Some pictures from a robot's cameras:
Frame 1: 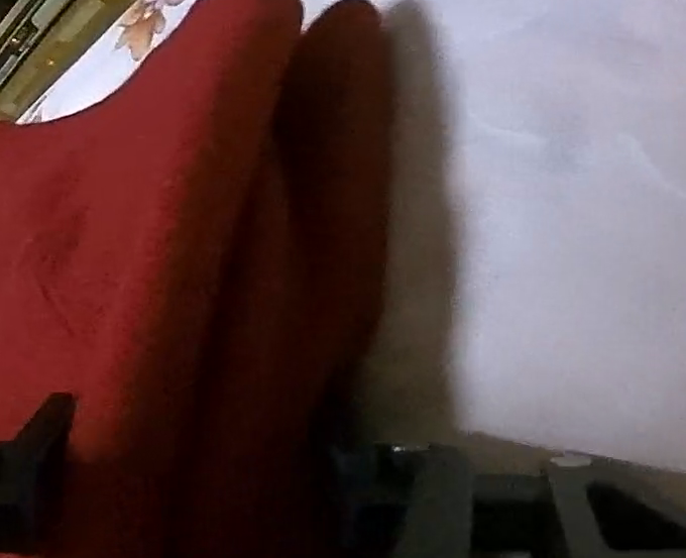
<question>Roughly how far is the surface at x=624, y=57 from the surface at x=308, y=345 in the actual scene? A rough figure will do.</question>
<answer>9 cm</answer>
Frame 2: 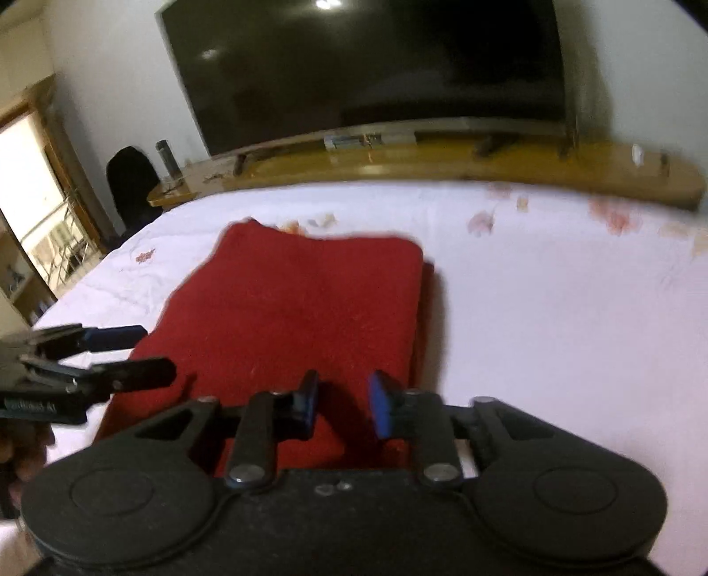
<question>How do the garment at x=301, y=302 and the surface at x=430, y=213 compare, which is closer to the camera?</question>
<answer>The garment at x=301, y=302</answer>
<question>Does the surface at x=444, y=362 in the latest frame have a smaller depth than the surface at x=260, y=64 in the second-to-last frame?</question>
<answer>No</answer>
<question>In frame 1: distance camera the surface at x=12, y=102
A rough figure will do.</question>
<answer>99 cm</answer>
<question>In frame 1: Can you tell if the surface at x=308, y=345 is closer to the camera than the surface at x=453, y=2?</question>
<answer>Yes</answer>
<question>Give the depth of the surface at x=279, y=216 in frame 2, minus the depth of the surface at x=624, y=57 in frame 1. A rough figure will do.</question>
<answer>31 cm</answer>
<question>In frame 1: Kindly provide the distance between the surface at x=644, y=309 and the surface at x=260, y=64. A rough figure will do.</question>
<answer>9 cm</answer>
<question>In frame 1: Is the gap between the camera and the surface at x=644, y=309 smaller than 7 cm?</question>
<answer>No</answer>
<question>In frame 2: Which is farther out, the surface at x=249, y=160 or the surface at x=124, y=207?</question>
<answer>The surface at x=124, y=207</answer>
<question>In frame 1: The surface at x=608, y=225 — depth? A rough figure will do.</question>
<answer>13 cm</answer>
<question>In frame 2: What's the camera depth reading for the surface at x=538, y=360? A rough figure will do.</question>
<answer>20 cm</answer>
